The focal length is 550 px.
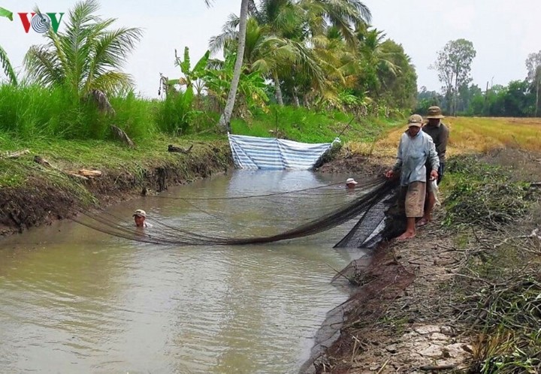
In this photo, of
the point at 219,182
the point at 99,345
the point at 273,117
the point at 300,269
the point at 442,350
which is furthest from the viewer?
the point at 273,117

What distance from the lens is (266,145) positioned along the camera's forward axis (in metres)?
16.6

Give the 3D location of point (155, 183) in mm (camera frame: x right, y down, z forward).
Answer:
(-2307, -68, 11117)

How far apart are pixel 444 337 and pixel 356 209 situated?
3334 millimetres

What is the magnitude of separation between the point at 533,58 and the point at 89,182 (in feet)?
208

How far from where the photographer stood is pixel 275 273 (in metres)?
6.14

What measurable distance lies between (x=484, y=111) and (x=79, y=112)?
60.9 m

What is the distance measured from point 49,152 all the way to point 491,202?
22.7ft

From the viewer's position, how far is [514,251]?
15.0 feet

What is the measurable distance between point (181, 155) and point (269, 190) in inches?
90.9

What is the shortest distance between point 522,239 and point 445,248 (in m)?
0.95

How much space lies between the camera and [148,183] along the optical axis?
424 inches

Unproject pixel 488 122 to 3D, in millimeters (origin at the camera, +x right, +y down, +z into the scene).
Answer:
(12419, -3698, 31422)

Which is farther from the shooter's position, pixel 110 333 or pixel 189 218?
pixel 189 218

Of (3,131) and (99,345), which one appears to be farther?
(3,131)

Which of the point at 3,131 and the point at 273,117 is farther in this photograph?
the point at 273,117

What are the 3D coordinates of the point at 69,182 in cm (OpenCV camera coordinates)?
(-296, -7, 814)

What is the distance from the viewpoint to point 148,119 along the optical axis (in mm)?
13703

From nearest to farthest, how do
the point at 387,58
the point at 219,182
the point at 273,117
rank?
the point at 219,182
the point at 273,117
the point at 387,58

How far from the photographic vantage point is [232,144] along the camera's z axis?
16344 millimetres

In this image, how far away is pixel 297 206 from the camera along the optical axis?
9672 mm

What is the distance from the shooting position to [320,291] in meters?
5.67

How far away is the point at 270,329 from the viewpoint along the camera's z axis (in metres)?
4.64
